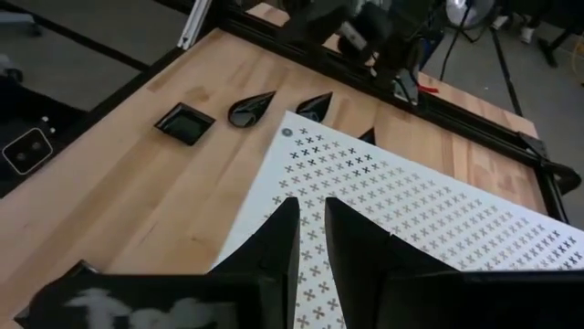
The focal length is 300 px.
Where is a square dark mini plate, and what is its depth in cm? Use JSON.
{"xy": [185, 123], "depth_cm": 42.7}
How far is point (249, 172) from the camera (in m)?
0.416
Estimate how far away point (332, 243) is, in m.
0.094
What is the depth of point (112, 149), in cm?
38.2
